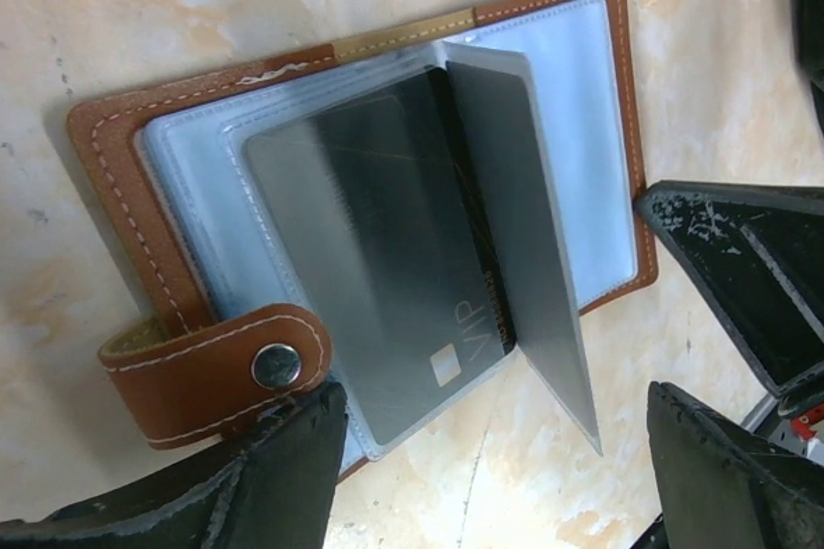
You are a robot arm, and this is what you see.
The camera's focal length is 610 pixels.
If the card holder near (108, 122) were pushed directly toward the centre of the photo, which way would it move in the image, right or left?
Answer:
right
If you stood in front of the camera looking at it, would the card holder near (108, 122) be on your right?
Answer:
yes
